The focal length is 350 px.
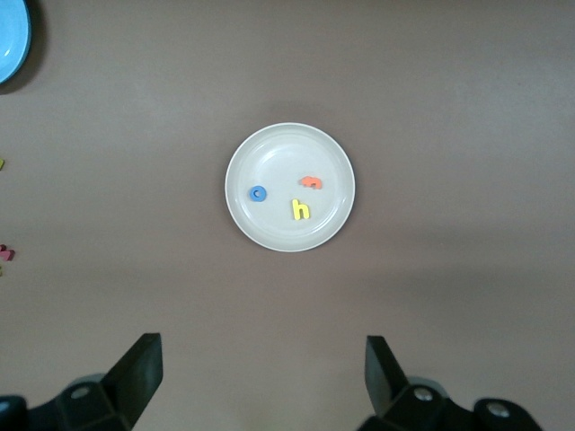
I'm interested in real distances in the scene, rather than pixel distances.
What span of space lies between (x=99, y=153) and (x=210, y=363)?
0.404 meters

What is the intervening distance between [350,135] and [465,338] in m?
0.393

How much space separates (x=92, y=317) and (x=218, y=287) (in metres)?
0.236

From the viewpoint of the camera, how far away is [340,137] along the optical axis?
21.20 inches

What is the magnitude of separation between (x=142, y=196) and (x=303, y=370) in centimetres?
40.5

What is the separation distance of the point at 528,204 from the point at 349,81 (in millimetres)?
341

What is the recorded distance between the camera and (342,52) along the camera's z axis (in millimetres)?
517

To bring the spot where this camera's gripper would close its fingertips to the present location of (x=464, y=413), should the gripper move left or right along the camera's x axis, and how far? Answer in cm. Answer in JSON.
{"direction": "right", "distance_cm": 6.3}

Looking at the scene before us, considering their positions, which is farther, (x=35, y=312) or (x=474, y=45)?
(x=35, y=312)

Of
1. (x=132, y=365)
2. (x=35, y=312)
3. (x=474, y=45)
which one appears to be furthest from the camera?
(x=35, y=312)

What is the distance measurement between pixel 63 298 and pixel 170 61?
0.445 meters

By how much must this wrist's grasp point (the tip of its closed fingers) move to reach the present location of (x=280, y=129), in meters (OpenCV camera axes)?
(-0.003, -0.191, 0.360)

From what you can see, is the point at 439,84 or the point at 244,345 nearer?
the point at 439,84

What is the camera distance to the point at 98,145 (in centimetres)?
55.6

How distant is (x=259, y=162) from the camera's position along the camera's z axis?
0.544m

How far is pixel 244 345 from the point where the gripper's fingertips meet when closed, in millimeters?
476

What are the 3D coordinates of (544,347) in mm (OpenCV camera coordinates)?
(430, 220, 580)

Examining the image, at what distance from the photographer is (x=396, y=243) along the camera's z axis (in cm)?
56.2

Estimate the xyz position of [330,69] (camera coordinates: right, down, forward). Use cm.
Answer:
(6.1, -22.2, 52.2)

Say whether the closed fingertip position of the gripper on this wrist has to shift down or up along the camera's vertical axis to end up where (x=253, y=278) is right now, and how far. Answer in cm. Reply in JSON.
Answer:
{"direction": "down", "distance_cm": 4.4}

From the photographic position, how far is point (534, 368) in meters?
0.587

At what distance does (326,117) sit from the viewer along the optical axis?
53.4cm

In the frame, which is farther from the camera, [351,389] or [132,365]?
[351,389]

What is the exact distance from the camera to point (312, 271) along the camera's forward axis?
57.7cm

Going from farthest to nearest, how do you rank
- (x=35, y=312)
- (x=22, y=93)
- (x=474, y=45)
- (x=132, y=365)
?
(x=35, y=312) → (x=22, y=93) → (x=474, y=45) → (x=132, y=365)

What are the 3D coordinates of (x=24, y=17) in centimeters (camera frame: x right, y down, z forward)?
(-39.4, -29.7, 51.4)

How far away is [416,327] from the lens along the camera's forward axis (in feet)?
1.918
